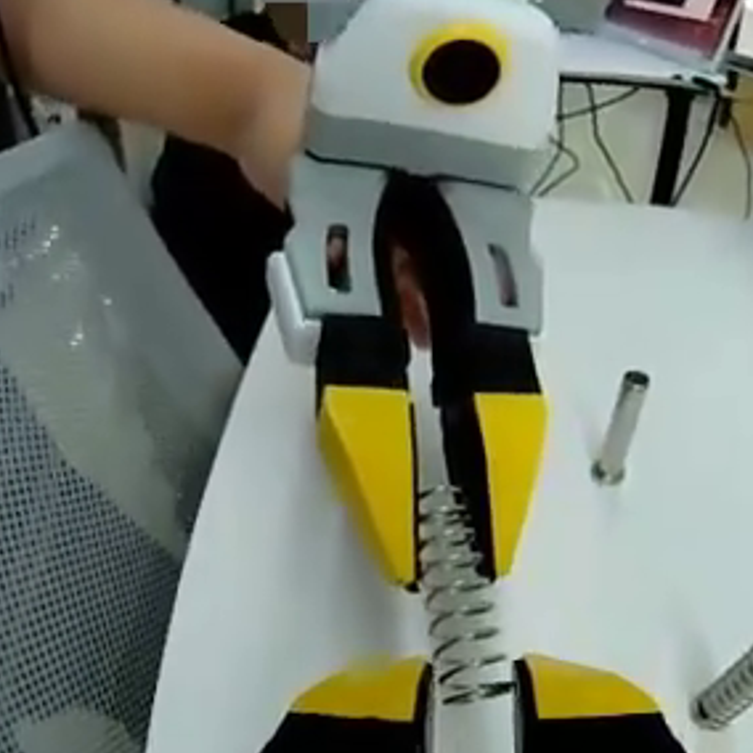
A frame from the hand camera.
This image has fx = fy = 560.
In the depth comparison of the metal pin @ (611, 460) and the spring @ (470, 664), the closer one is the spring.
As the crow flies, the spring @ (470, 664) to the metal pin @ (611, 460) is fifteen centimetres.
